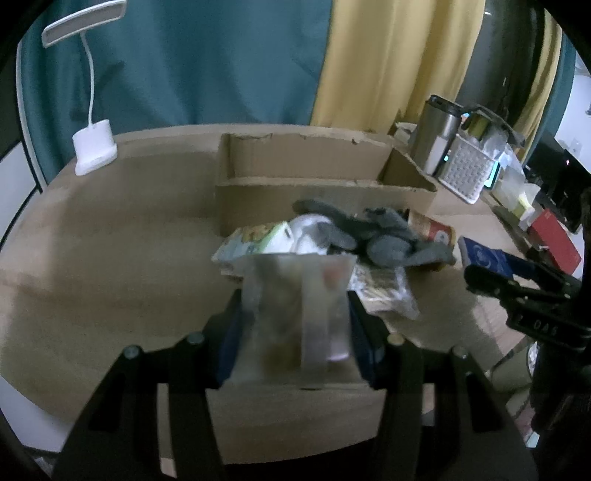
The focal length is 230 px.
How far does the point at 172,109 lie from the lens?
1.366 ft

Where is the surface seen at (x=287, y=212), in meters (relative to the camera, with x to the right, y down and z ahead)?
(-0.007, -0.028, 0.227)

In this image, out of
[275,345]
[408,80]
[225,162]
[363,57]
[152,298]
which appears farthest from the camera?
[408,80]

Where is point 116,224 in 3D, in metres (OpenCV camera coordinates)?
(-0.228, -0.020, 0.226)

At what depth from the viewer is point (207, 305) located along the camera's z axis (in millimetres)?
181

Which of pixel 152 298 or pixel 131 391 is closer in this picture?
pixel 131 391

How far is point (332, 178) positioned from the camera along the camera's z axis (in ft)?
1.11

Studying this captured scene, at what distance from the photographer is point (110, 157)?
314 mm

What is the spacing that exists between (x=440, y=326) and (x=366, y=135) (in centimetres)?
50.3

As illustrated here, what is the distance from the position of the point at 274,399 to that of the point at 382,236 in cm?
15.4

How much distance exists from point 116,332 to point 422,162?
0.56m

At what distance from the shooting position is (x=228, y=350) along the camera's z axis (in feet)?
0.24

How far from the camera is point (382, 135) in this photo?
0.57 m

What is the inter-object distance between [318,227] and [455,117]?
39.1cm

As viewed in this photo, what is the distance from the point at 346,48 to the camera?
1.187 feet

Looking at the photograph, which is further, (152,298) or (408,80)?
(408,80)

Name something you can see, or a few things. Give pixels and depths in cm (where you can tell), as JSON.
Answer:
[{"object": "clear packet", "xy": [296, 311]}, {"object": "box", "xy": [314, 185], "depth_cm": 20.2}, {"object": "table", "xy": [92, 259]}]

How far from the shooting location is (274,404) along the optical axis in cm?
13.4
